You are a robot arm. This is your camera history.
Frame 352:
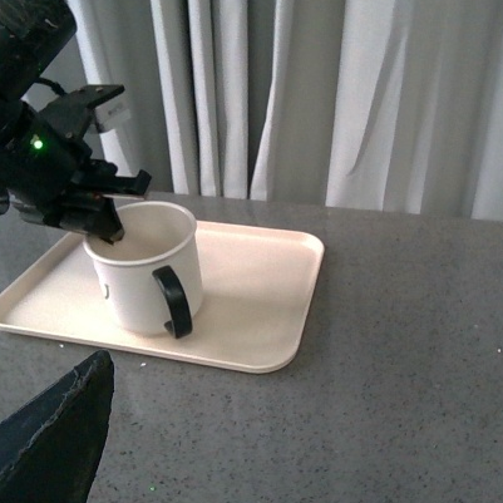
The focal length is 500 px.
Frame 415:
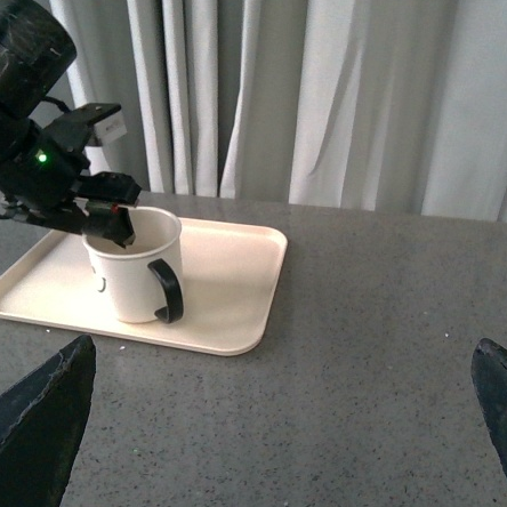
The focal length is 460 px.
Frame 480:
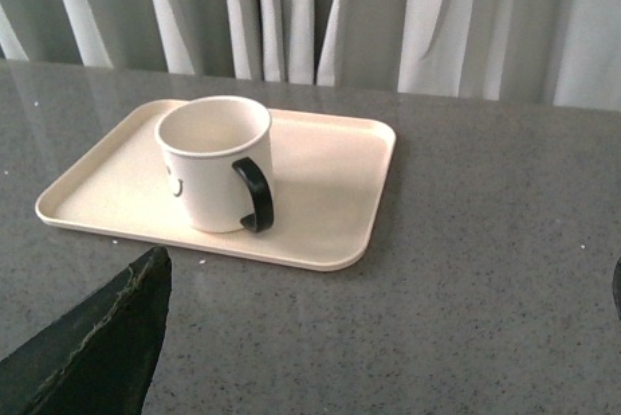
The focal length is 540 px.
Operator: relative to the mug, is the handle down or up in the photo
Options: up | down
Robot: down
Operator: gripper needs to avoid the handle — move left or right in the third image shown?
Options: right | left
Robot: right
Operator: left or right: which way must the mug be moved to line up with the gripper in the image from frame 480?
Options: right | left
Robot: right
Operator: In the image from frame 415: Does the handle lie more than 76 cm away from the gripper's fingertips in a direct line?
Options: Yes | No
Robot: No
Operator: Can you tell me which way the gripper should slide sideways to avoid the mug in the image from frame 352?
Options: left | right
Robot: right
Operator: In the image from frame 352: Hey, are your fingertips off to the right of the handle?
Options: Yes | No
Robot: Yes
